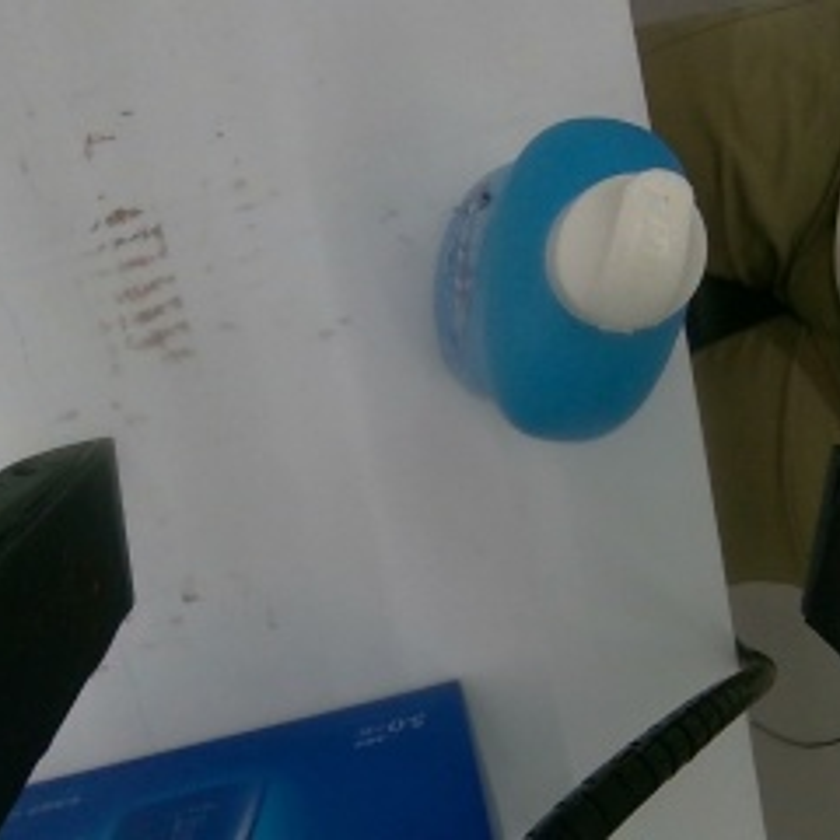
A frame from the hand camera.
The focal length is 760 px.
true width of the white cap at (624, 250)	3.2 cm
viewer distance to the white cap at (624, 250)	15.5 cm
